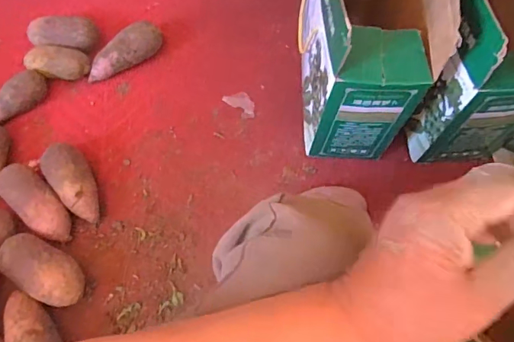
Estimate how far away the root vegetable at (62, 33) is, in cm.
94.5
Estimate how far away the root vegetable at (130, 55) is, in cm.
92.8
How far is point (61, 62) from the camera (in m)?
0.888
